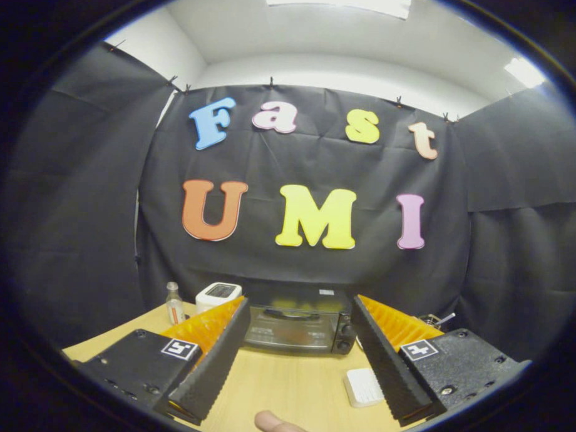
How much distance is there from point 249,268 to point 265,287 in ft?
0.661

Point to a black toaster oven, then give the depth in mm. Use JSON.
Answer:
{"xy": [299, 327], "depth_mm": 483}

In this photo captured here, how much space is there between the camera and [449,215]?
84.9 cm

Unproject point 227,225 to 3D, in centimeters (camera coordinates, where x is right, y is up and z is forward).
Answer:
(-26.7, -4.5, 86.2)

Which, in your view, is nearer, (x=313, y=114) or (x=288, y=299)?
(x=288, y=299)

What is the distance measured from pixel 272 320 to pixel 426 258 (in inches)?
32.61

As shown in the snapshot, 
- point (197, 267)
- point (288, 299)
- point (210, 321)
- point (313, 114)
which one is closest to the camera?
point (210, 321)

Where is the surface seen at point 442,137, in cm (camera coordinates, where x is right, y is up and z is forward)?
(99.5, 60.9, 92.7)

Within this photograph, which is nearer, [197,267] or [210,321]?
[210,321]

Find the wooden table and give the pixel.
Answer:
(285, 385)

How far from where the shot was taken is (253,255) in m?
0.849

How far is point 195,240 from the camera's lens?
2.778ft

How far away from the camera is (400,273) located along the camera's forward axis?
2.707 ft

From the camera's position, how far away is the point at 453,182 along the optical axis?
0.873 m

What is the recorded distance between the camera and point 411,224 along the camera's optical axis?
0.851 metres

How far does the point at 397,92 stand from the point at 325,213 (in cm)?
117.0

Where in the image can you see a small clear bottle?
(174, 302)

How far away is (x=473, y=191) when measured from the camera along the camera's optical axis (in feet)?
2.623

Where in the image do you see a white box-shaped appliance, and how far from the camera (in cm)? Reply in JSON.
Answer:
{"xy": [217, 295], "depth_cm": 60.5}

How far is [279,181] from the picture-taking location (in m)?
0.903

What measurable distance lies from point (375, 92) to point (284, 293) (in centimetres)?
141.4
